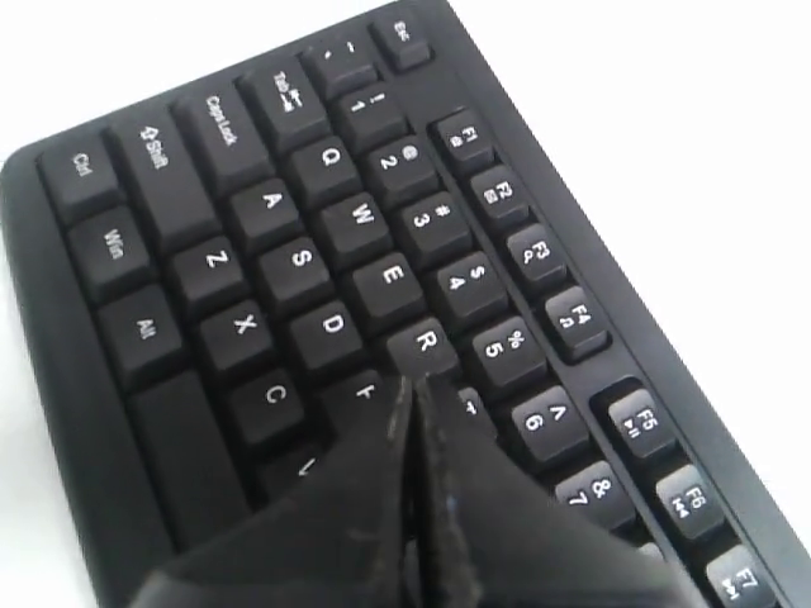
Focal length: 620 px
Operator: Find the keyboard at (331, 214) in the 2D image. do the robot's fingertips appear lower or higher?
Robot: lower
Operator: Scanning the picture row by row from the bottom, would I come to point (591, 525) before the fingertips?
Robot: yes
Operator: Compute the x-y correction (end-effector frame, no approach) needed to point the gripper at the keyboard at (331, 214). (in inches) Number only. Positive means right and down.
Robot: [-0.8, -1.3]
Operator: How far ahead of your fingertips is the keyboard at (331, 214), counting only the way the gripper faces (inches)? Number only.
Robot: 2.2
